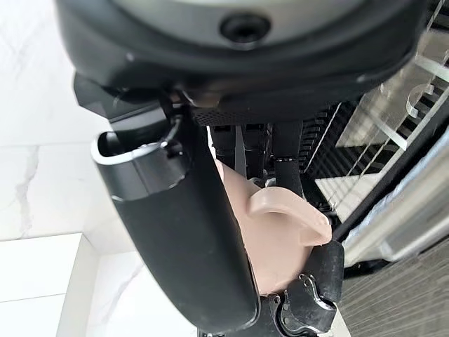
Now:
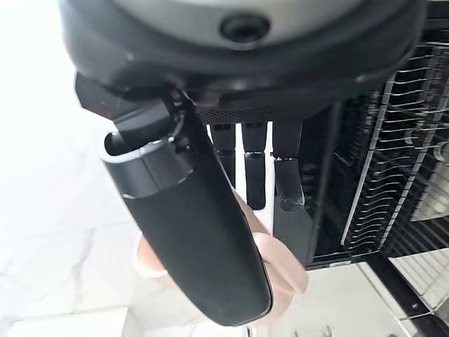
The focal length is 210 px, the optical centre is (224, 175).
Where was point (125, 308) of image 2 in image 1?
[79, 234]
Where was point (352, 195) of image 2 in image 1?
hidden
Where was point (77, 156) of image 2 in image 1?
[13, 56]
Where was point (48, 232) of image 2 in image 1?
out of view
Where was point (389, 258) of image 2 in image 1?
[315, 180]
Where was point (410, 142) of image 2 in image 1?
hidden
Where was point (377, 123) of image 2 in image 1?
hidden
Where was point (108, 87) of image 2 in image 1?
on the gripper
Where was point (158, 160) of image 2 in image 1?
moved
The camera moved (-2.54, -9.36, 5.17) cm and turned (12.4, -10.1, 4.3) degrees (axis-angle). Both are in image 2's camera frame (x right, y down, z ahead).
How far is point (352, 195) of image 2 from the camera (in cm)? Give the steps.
In image 1: hidden, so can't triangulate
Estimated depth ≈ 46.5 cm
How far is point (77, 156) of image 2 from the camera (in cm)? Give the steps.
In image 1: (13, 56)
Lens distortion: too large to triangulate
Estimated depth ≈ 71.1 cm
